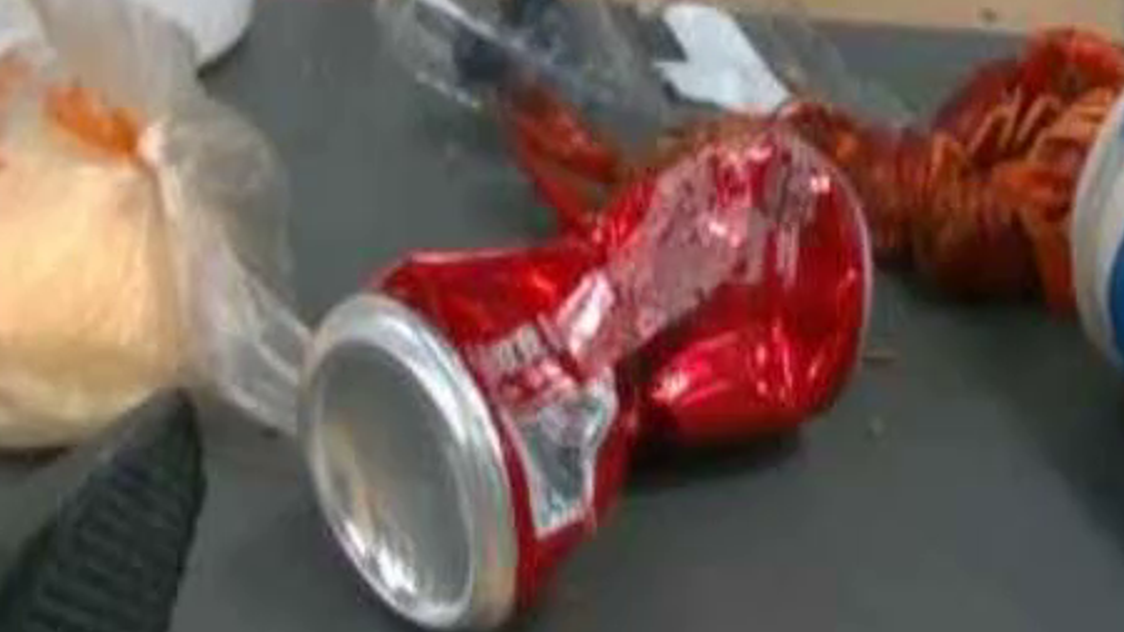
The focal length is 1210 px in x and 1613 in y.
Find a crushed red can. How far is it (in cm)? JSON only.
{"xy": [485, 395], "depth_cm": 22.2}
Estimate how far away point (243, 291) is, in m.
0.282
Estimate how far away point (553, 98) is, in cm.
40.6
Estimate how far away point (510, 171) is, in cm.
42.4
